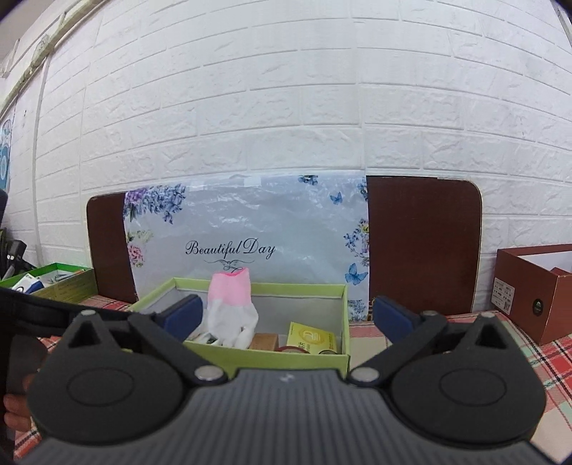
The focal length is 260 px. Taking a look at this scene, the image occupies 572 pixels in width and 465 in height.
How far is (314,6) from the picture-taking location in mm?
382

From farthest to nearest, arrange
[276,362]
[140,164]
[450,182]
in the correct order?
[140,164] → [450,182] → [276,362]

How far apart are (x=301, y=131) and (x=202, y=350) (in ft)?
1.20

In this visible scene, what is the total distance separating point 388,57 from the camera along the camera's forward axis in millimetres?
379

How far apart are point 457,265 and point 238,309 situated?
1.193 ft

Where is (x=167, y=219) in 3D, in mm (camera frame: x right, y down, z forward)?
(-228, -23, 474)

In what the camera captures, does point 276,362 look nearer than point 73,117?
Yes

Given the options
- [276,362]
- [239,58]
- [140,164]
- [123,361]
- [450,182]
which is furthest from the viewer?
[140,164]

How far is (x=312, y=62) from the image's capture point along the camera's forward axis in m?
0.41

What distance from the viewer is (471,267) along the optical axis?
0.38 m

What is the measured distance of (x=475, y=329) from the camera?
6.8 centimetres

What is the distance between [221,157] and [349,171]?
0.23m

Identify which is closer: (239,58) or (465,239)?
(465,239)

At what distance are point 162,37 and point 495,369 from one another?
0.72m

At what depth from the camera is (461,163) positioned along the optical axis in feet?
1.26

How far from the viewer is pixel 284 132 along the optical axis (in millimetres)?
436

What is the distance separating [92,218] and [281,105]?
0.52 metres

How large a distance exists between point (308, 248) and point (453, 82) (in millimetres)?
412

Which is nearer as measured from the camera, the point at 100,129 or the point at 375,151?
the point at 375,151

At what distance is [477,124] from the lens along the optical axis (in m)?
0.36

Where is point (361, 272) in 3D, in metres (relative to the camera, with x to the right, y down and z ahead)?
(0.124, 0.066, 0.423)

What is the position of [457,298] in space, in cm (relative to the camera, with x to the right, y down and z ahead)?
(30.6, 11.9, 39.4)

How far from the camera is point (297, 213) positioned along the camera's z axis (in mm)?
429
